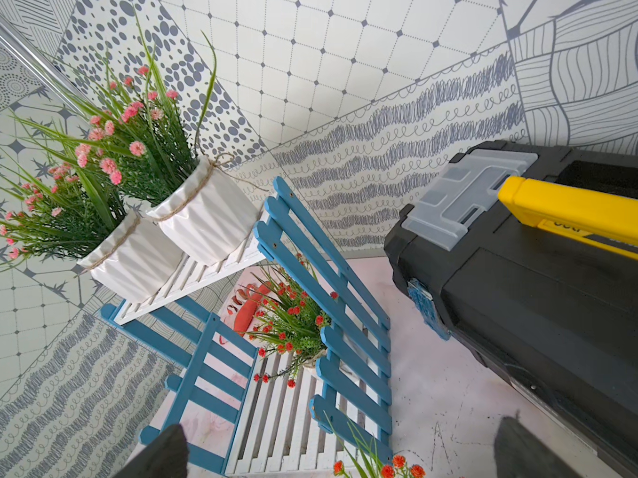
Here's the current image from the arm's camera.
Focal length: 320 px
For the fingers to point right at the yellow handle, the wrist-cam view says move up.
The forward offset of the jute twine located at (x=135, y=224) from the gripper's fingertips along the gripper's pointing direction is 30.0 centimetres.
In the gripper's forward direction, the gap from the tips to the yellow handle measures 11.0 centimetres.
With respect to the gripper tips, the lateral displacement of the yellow handle is 16.7 centimetres to the right.
Taken left-right from the claw, the jute twine located at (x=135, y=224) is located 25.1 centimetres to the left.
